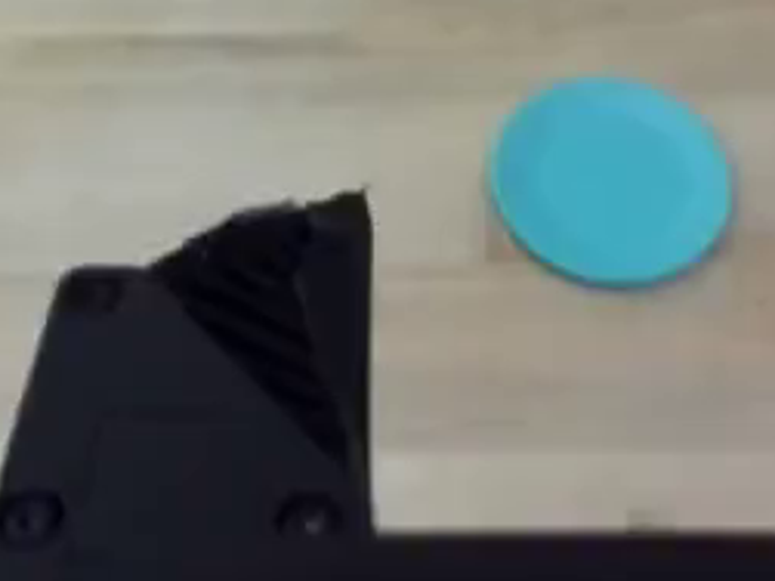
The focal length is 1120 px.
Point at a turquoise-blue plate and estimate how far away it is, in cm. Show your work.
Position in the image: (609, 168)
Endpoints: (489, 182), (730, 182)
Span in the image = 730 - 489 = 241 px
Actual span: about 11.6 cm
Depth = focal length * actual span / span in the image = 1120 * 11.6 / 241 = 53.9 cm
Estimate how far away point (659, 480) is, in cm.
48.0
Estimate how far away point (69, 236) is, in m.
0.54
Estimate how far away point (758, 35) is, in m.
0.60
